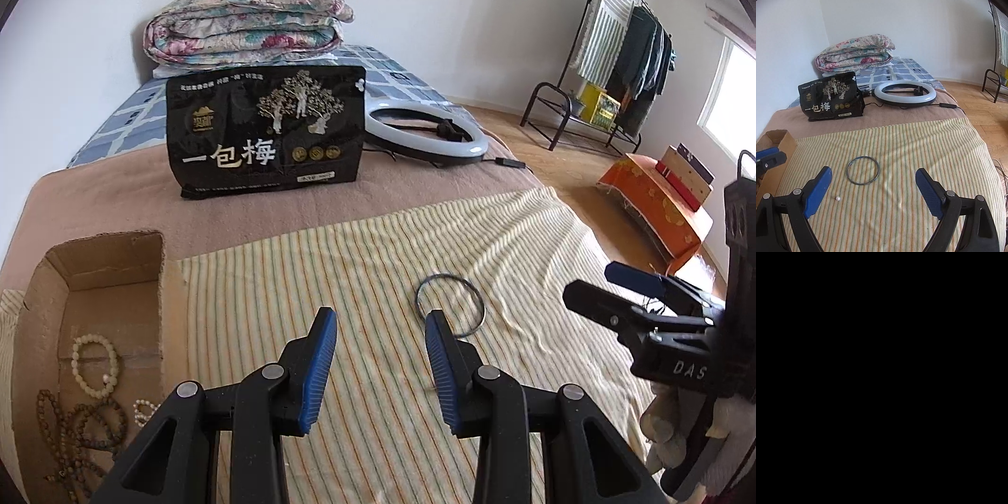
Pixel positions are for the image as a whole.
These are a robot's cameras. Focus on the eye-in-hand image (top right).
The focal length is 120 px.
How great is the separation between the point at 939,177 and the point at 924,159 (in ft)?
0.17

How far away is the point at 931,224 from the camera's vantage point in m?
0.14

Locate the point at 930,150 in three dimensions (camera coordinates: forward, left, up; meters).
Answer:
(0.252, -0.112, -0.054)

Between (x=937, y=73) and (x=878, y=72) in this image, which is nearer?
(x=878, y=72)

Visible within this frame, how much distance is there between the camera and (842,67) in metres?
0.98

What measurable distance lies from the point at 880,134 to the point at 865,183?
0.13 meters

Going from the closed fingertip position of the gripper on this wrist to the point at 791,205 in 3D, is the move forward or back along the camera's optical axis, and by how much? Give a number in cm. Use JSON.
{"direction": "back", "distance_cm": 8.1}

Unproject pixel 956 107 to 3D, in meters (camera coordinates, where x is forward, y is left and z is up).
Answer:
(0.383, -0.282, 0.076)

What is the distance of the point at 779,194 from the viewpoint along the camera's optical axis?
0.18m

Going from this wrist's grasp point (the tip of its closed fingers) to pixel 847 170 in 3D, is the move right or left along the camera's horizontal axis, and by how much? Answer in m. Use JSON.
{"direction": "left", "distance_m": 0.064}

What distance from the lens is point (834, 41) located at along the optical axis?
45.74 inches

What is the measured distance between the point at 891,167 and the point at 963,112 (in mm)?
348

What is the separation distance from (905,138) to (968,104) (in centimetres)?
111.7

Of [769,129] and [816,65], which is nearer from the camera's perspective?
[769,129]

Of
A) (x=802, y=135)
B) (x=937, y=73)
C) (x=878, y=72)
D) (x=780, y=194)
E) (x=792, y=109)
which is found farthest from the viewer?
(x=937, y=73)

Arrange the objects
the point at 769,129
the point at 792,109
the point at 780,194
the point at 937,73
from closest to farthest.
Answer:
the point at 780,194 → the point at 769,129 → the point at 792,109 → the point at 937,73

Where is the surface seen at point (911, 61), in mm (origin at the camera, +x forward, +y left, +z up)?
(1134, -327, 700)

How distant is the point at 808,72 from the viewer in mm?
867

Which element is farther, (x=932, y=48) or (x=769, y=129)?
(x=932, y=48)

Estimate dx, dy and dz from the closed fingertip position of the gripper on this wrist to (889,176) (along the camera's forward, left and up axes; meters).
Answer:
(0.094, -0.025, -0.052)

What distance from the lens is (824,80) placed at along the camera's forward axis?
33.5 centimetres

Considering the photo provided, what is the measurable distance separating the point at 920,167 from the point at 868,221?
145 millimetres

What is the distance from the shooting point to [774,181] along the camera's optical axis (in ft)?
0.61

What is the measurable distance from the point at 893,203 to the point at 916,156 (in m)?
0.11

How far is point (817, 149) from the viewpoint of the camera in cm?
29.1

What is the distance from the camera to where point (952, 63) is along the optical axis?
1284 millimetres

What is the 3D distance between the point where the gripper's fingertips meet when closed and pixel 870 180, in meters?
0.11
